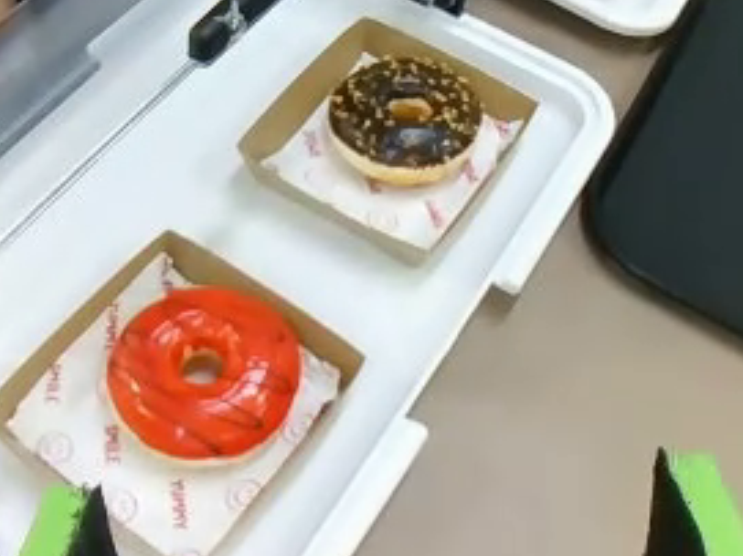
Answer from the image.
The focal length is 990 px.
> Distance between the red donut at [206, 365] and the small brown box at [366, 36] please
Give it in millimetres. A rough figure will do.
about 253 mm
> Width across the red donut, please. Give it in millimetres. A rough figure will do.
about 93 mm
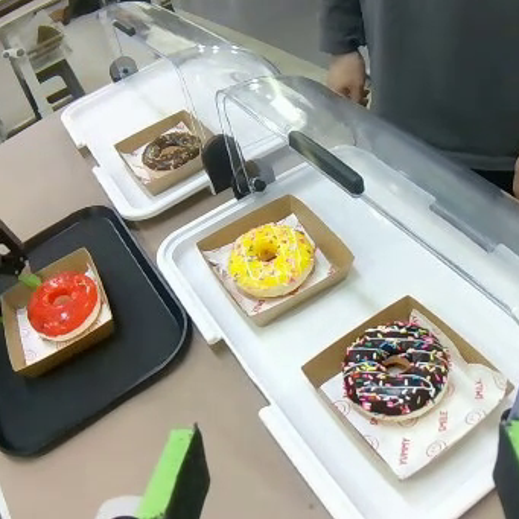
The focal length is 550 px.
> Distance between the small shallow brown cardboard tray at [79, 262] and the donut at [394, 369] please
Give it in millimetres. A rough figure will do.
about 430 mm
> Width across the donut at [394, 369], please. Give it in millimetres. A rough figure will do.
about 91 mm
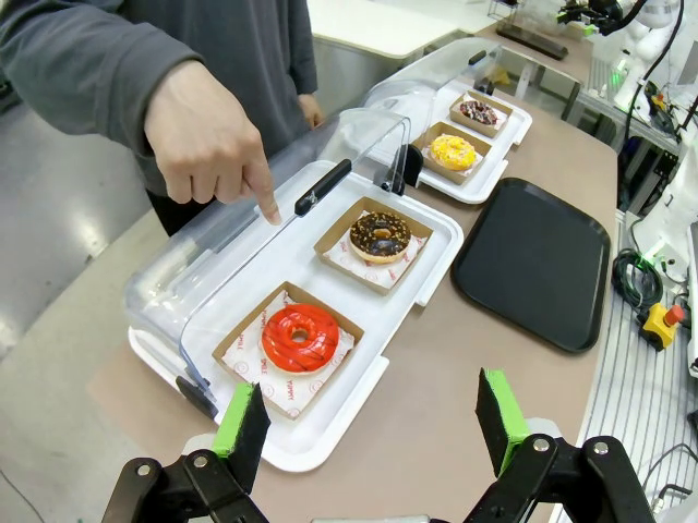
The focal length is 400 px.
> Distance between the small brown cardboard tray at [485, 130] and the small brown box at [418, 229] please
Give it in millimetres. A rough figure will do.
about 390 mm
